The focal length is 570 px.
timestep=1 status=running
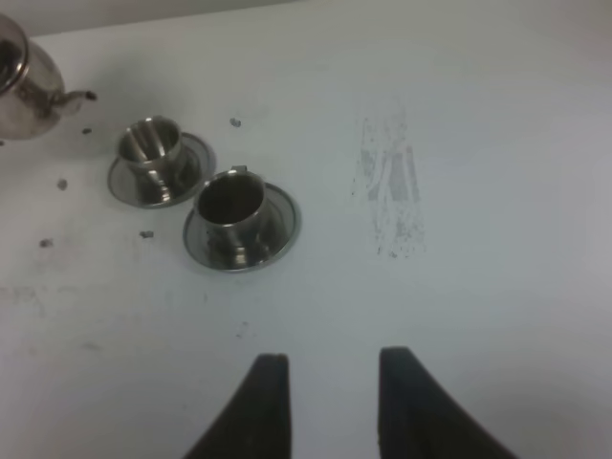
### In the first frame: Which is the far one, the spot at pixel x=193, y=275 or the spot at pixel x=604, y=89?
spot at pixel x=604, y=89

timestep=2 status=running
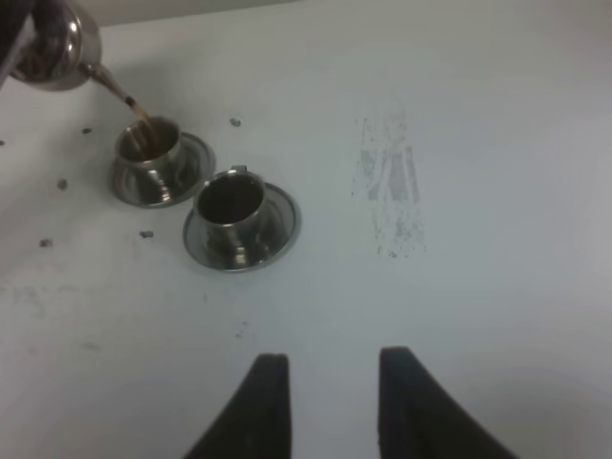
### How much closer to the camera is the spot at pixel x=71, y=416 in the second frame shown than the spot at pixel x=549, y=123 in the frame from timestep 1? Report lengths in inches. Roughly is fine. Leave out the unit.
17

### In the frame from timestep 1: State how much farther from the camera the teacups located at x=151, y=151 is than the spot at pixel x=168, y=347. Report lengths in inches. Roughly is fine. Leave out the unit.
4

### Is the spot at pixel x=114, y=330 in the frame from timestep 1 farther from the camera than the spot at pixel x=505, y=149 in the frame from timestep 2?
nope

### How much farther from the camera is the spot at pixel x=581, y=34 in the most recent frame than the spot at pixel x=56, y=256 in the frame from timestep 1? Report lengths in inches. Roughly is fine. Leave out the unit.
4

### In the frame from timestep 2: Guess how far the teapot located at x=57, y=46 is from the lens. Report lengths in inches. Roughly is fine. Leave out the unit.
16

